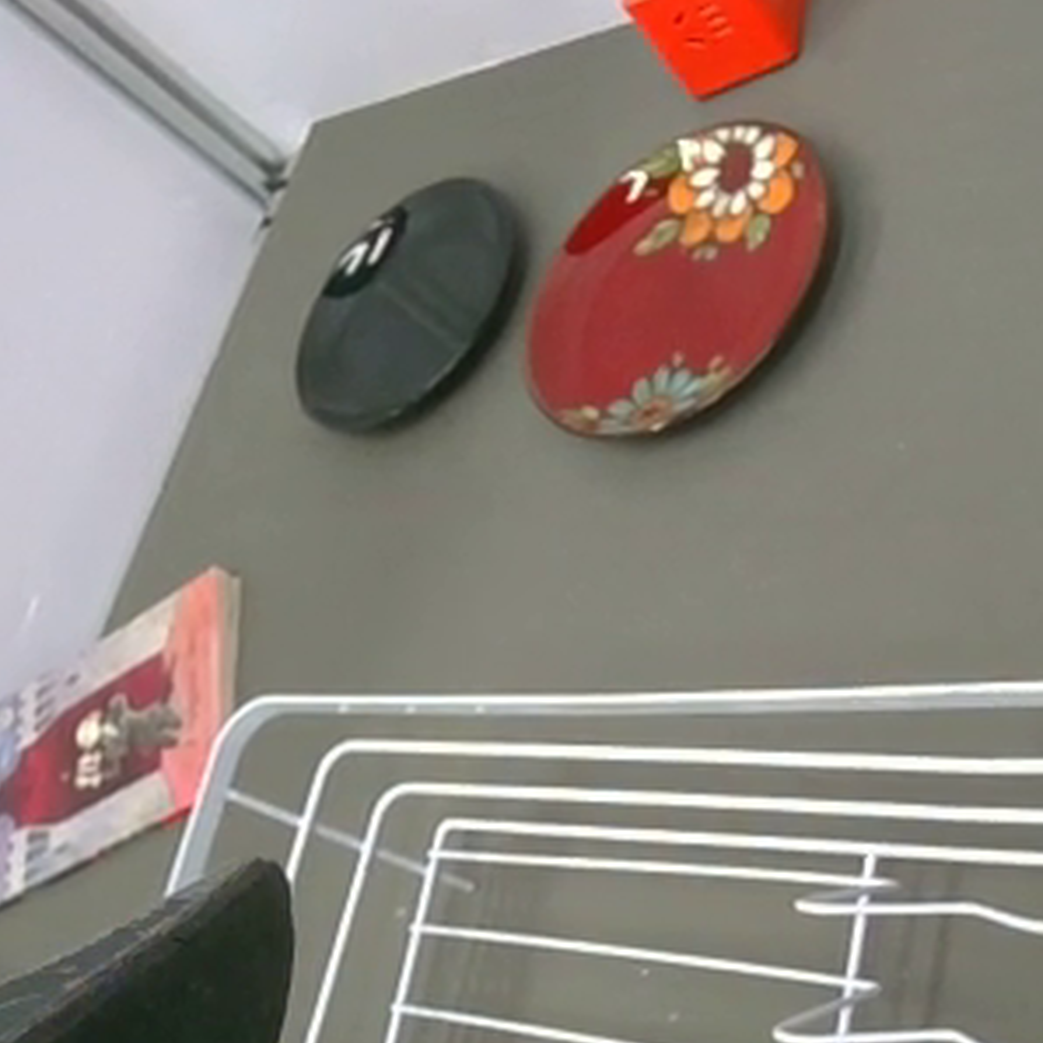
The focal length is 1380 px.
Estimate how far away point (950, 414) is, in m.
0.499
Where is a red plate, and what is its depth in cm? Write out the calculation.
Location: (680, 278)
Edges: (546, 413), (811, 149)
Span in the image = √((811 - 546)² + (413 - 149)²) = 374 px
Actual span ≈ 15.9 cm
Depth = focal length × actual span / span in the image = 1380 × 15.9 / 374 = 58.7 cm
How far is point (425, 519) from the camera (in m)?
0.649
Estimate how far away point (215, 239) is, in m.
0.910
